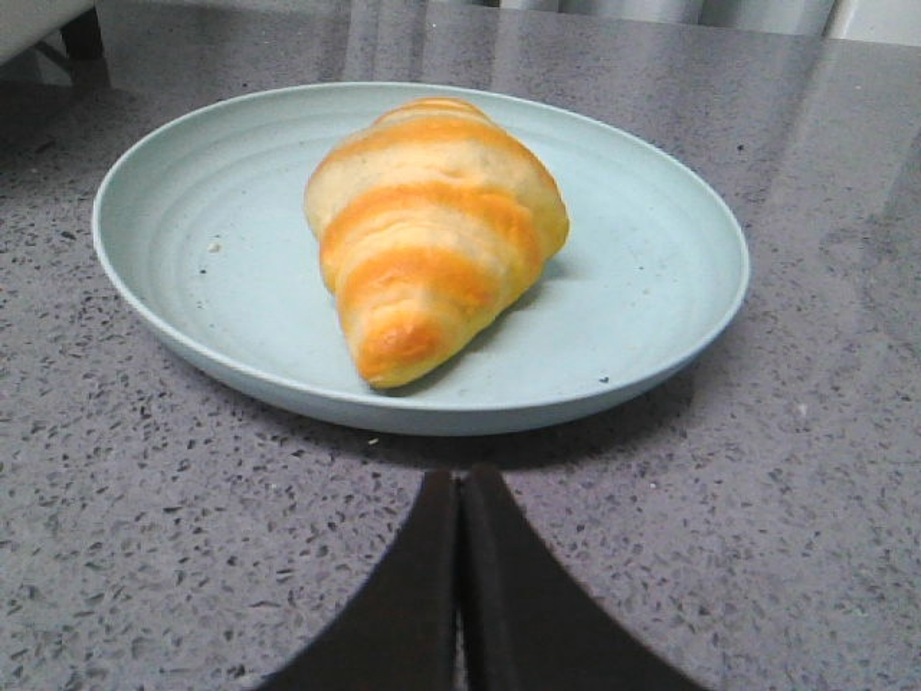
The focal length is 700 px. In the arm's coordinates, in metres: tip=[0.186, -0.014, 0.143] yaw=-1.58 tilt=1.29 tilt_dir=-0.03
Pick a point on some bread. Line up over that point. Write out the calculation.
Bread: pixel (436, 216)
Going straight down, the gripper lands at: (457, 644)
Offset right in the image ≈ -0.007 m
Offset up in the image ≈ 0.099 m
Image right, in the arm's axes = (cos(yaw), sin(yaw)) = (cos(-1.58), sin(-1.58)) = (-0.009, -1.000)
Image up, in the arm's axes = (-sin(yaw), cos(yaw)) = (1.000, -0.009)
Move = offset right * image right + offset up * image up = -0.007 * (-0.009, -1.000) + 0.099 * (1.000, -0.009) = (0.099, 0.006) m
Goal = tip + move = (0.186, -0.014) + (0.099, 0.006) = (0.285, -0.008) m
Distance to move = sqrt(0.099^2 + 0.006^2) = 0.099 m
Lined up before the move (within 0.02 m)? 0.099 >= 0.02, so no
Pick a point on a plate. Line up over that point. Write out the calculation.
Plate: pixel (206, 245)
Going straight down, the gripper lands at: (457, 644)
Offset right in the image ≈ -0.082 m
Offset up in the image ≈ 0.131 m
Image right, in the arm's axes = (cos(yaw), sin(yaw)) = (cos(-1.58), sin(-1.58)) = (-0.009, -1.000)
Image up, in the arm's axes = (-sin(yaw), cos(yaw)) = (1.000, -0.009)
Move = offset right * image right + offset up * image up = -0.082 * (-0.009, -1.000) + 0.131 * (1.000, -0.009) = (0.132, 0.081) m
Goal = tip + move = (0.186, -0.014) + (0.132, 0.081) = (0.318, 0.067) m
Distance to move = sqrt(0.132^2 + 0.081^2) = 0.155 m
Lined up before the move (within 0.02 m)? 0.155 >= 0.02, so no
